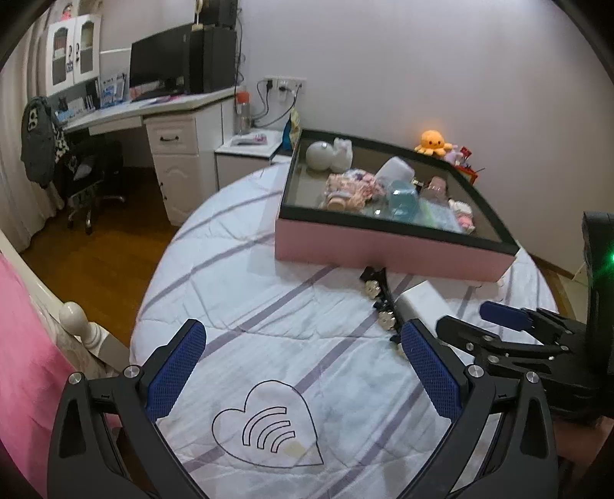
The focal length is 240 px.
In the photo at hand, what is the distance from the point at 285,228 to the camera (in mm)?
193

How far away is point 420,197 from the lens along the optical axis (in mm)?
266

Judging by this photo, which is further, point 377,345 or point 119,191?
point 119,191

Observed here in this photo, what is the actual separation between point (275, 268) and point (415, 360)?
0.143 meters

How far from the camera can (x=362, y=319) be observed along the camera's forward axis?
179 millimetres

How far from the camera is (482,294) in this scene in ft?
0.684

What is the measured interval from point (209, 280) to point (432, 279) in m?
0.216

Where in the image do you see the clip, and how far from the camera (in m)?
(380,303), 0.183 m

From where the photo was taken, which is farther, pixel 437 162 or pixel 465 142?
pixel 465 142

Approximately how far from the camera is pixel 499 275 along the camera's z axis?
8.46 inches

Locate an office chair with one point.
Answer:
[85,173]

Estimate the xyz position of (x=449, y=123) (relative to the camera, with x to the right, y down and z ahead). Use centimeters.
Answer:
(86.0, -75.3, 102.5)

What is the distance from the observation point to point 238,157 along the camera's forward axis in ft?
3.491

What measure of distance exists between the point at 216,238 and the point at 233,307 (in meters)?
0.083

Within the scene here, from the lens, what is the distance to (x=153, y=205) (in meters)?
1.383

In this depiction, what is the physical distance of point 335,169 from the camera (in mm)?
333

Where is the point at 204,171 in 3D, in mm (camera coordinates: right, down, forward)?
(-466, -388, 1023)

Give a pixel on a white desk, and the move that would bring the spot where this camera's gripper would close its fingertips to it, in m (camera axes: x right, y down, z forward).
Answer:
(154, 111), offset (-0.663, -0.668, 0.640)

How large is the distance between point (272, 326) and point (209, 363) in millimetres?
54

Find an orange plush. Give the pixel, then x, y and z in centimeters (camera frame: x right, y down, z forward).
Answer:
(434, 142), at (69.4, -57.4, 99.7)

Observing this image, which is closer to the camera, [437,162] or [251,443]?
[251,443]

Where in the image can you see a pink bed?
(23,353)
